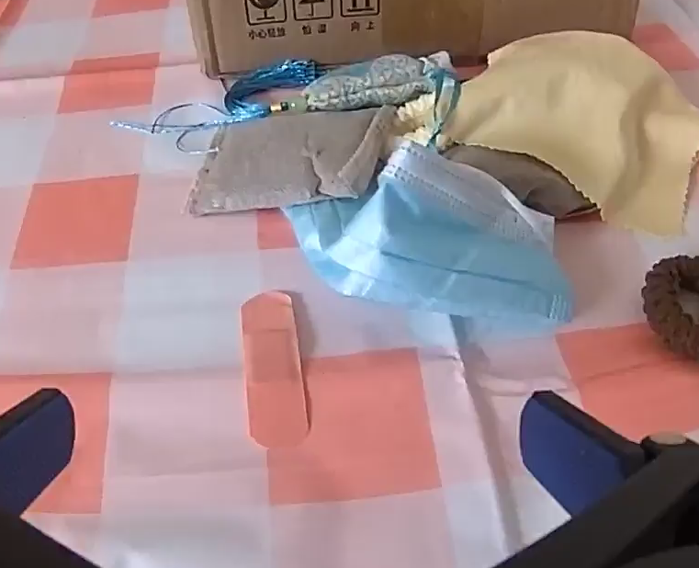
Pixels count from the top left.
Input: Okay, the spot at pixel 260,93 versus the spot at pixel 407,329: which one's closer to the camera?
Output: The spot at pixel 407,329.
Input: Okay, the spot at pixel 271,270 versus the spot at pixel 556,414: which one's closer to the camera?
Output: The spot at pixel 556,414.
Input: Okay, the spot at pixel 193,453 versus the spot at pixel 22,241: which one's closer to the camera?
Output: The spot at pixel 193,453.
